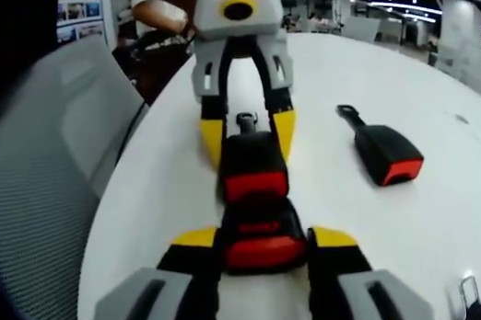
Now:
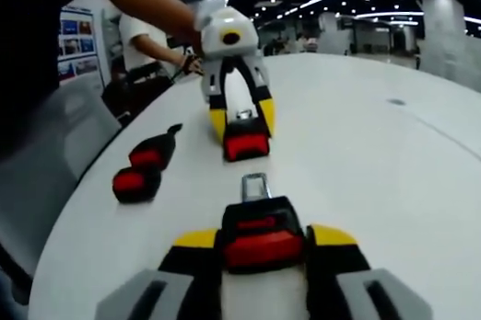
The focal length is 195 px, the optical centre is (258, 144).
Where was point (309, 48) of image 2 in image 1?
[321, 28]
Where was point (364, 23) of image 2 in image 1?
[377, 11]
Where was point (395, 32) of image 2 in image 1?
[408, 25]
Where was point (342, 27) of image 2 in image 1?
[355, 12]
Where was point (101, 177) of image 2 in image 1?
[145, 196]
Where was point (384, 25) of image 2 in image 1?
[398, 16]
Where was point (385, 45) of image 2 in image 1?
[396, 36]
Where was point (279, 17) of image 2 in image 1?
out of view
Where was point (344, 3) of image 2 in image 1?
out of view
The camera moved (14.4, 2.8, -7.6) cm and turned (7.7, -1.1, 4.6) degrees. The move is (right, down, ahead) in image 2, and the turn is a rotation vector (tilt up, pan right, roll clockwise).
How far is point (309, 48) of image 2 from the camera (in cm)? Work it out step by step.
In image 1: (321, 28)
Lens distortion: too large to triangulate
Depth by eye ~ 505.1 cm
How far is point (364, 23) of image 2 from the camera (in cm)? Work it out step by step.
In image 1: (377, 11)
Lens distortion: too large to triangulate
Depth by eye ~ 442.7 cm
